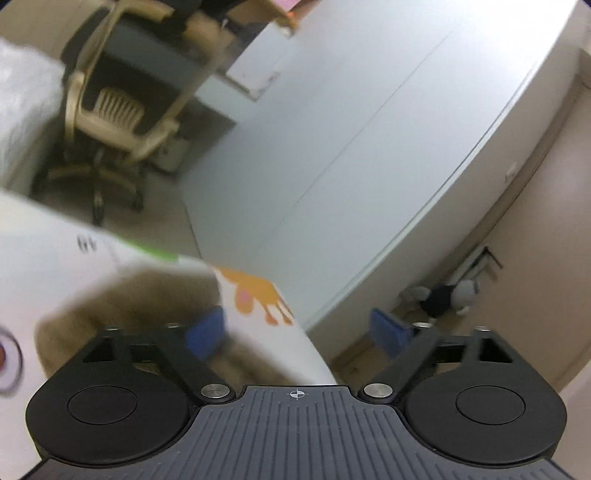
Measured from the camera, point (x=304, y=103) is 112.6cm away.
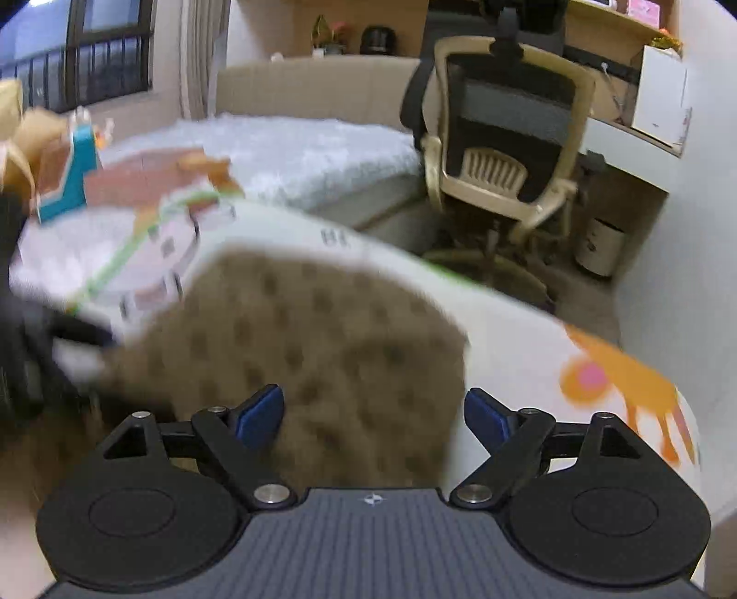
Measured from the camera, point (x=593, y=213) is 144.8cm away.
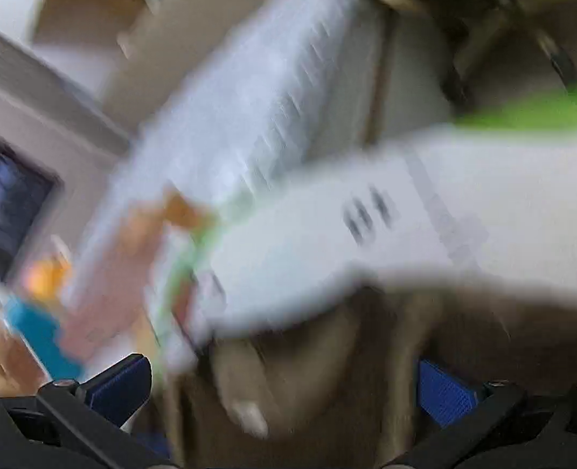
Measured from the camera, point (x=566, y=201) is 12.9cm away.
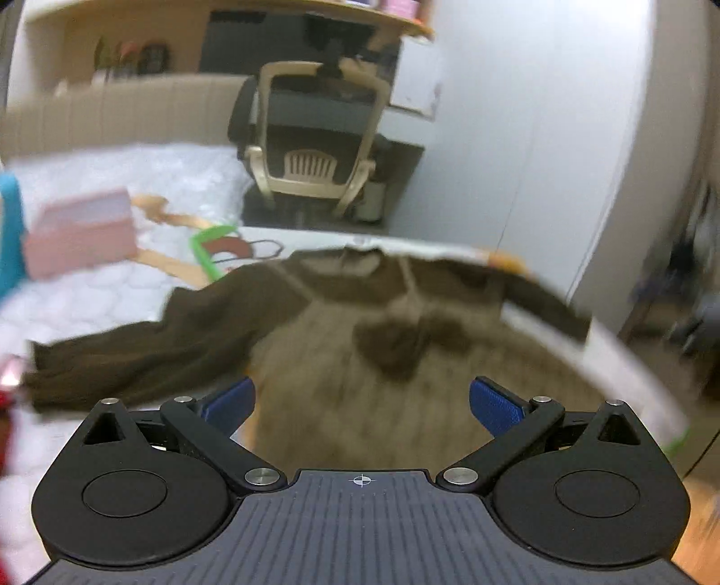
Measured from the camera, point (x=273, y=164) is 117.0cm away.
